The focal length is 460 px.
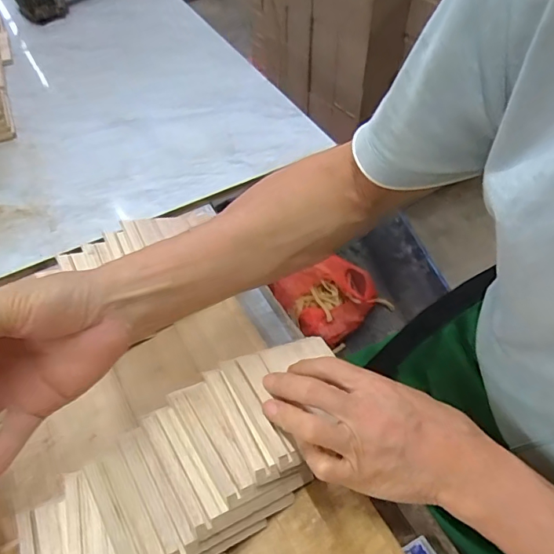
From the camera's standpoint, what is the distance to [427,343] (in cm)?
46.1

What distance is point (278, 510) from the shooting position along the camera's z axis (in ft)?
1.016

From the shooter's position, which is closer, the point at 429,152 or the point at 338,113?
the point at 429,152

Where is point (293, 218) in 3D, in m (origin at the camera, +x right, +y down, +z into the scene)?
(0.012, -0.042, 0.343)

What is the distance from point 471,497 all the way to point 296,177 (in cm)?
24.6

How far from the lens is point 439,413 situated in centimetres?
29.6

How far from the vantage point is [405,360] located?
46.6 cm

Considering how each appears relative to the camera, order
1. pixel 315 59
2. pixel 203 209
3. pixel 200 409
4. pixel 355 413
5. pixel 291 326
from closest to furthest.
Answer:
pixel 355 413, pixel 200 409, pixel 291 326, pixel 203 209, pixel 315 59

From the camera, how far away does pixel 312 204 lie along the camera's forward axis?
34.7cm

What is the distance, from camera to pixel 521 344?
0.976ft

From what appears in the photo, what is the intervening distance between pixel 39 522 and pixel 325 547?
191 mm

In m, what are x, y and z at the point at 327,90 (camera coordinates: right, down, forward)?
(0.164, -0.599, 1.562)

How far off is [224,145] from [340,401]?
1.268ft

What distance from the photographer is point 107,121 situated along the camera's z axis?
620 mm

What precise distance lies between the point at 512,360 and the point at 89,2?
0.917 m

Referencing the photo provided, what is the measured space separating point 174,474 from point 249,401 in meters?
0.072

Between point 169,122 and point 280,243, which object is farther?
point 169,122

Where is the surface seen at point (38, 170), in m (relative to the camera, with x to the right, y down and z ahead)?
(-0.278, -0.123, 0.550)

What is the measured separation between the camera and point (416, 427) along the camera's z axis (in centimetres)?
28.7

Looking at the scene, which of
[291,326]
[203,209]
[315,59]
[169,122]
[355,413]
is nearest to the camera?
[355,413]

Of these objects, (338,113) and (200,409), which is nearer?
(200,409)

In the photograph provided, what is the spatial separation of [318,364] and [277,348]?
0.062 metres

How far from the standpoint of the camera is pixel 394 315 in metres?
1.230
